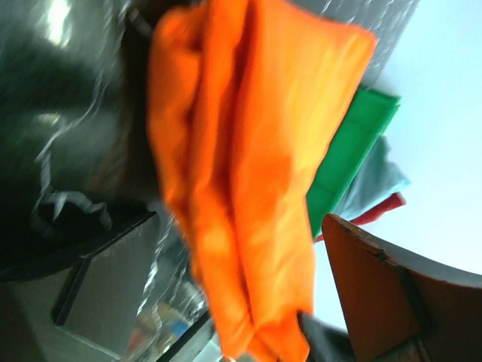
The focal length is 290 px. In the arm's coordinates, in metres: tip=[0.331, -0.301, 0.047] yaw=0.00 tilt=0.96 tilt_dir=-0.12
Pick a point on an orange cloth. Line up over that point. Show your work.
Orange cloth: pixel (254, 78)
Where the gripper would land: (238, 221)
Error right in the picture ≈ 0.021 m
Error up in the picture ≈ 0.068 m
Picture right, in the arm's axes = (cos(yaw), sin(yaw)) = (cos(0.00), sin(0.00)) = (1.000, 0.000)
Picture up, in the arm's axes = (-sin(yaw), cos(yaw)) = (0.000, 1.000)
Move = error right × picture right + error up × picture up = 0.021 × (1.000, 0.000) + 0.068 × (0.000, 1.000) = (0.021, 0.068) m
Goal = tip + move = (0.331, -0.301) + (0.021, 0.068) = (0.352, -0.233) m
Length of the move = √(0.021² + 0.068²) = 0.071 m
Already lined up (within 0.02 m)? 0.071 ≥ 0.02, so no
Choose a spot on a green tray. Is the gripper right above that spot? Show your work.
Green tray: pixel (372, 109)
Where the gripper would land: (238, 221)
Error right in the picture ≈ 0.358 m
Error up in the picture ≈ -0.177 m (measured in the arm's xy plane; from this camera angle, the point appears above the landing spot)
Picture right, in the arm's axes = (cos(yaw), sin(yaw)) = (cos(0.00), sin(0.00)) = (1.000, 0.000)
Picture up, in the arm's axes = (-sin(yaw), cos(yaw)) = (0.000, 1.000)
Move = error right × picture right + error up × picture up = 0.358 × (1.000, 0.000) + (-0.177) × (0.000, 1.000) = (0.358, -0.177) m
Goal = tip + move = (0.331, -0.301) + (0.358, -0.177) = (0.689, -0.478) m
Length of the move = √(0.358² + (-0.177)²) = 0.399 m
Lined up (within 0.02 m)? 0.399 ≥ 0.02, so no
